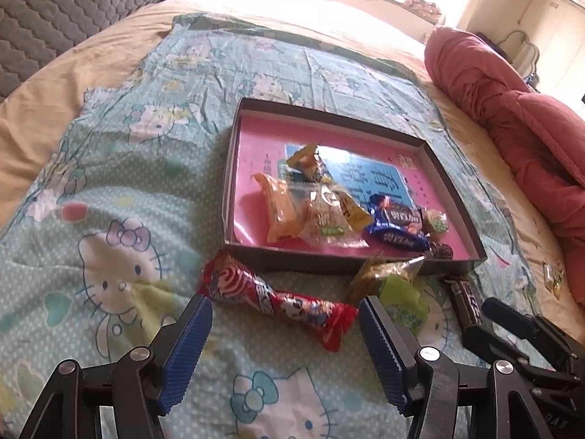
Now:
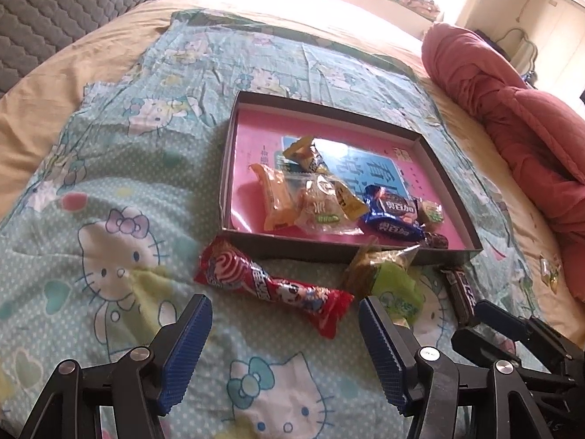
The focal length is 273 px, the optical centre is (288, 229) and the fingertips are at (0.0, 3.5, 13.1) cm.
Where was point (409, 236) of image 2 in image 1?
[414, 247]
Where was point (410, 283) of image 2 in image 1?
[415, 295]
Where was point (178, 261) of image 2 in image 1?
[180, 275]
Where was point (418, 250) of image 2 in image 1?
[423, 262]
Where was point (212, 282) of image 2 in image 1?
[215, 296]
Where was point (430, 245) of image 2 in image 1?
[434, 256]
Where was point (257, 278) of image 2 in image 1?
[261, 293]
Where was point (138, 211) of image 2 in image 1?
[139, 223]
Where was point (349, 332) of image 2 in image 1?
[354, 345]
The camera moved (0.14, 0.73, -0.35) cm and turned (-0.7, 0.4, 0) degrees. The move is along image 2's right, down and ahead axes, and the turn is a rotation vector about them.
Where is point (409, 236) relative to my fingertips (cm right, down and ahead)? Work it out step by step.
Match in image 1: (414, 247)
Lens distortion: small
With the camera's turn undone = (414, 247) rotated by (0.7, -0.4, 0) degrees = (412, 244)
Shift in y = 244 - 236 = 8 px, too small to triangulate
Estimated depth ≈ 26.3 cm
Right of the camera ≈ 12.6 cm
Down from the camera ≈ 0.8 cm
From the fingertips = (right, down, depth) - fingertips = (12.6, 0.8, 26.3) - (0.0, 3.5, 13.1) = (12.6, -2.7, 13.2) cm
Between the fingers? no
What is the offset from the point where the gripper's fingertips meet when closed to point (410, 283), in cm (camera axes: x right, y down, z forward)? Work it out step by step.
Match in image 1: (415, 295)
Lens distortion: too large to triangulate
Estimated depth ≈ 21.3 cm
Right of the camera ≈ 10.4 cm
Down from the camera ≈ 4.6 cm
From the fingertips = (right, down, depth) - fingertips = (10.4, 4.6, 21.3) - (0.0, 3.5, 13.1) = (10.4, 1.1, 8.2) cm
Between the fingers? no
